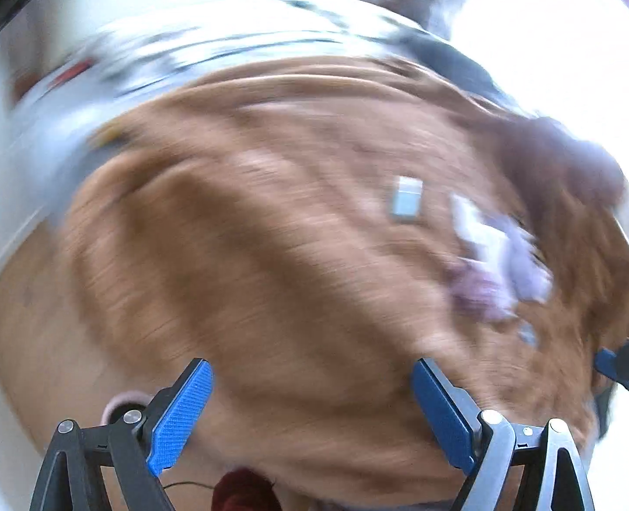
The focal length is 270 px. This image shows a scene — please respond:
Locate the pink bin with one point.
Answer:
(118, 404)

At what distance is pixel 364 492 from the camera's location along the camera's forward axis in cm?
15.1

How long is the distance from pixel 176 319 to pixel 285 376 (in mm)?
88

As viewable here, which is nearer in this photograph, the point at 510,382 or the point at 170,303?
the point at 170,303

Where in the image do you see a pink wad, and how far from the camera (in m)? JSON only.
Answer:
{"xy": [477, 287], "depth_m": 0.244}

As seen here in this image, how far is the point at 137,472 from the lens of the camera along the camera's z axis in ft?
0.121

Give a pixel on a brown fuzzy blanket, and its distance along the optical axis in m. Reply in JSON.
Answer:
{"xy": [264, 265], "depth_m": 0.191}

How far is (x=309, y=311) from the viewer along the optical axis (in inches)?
7.20

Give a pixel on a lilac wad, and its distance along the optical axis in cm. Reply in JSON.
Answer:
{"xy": [531, 279], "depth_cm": 30.6}

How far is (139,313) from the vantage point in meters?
0.165

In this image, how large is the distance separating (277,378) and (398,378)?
8.7 centimetres

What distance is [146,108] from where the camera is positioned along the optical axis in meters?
0.229

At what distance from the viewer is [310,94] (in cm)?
37.6

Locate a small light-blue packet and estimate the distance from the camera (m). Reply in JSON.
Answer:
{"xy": [405, 199], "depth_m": 0.318}

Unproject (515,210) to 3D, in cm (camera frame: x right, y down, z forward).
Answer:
(44.2, -11.2, 46.2)

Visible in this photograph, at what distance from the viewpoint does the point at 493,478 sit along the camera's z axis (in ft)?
0.119

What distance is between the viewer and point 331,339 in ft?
0.585

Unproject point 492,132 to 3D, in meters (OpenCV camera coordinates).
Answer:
(0.462, -0.337, 0.534)

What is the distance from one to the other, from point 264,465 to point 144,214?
0.227m

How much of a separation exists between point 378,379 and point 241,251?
13.7 cm

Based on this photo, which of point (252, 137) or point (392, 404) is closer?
point (392, 404)
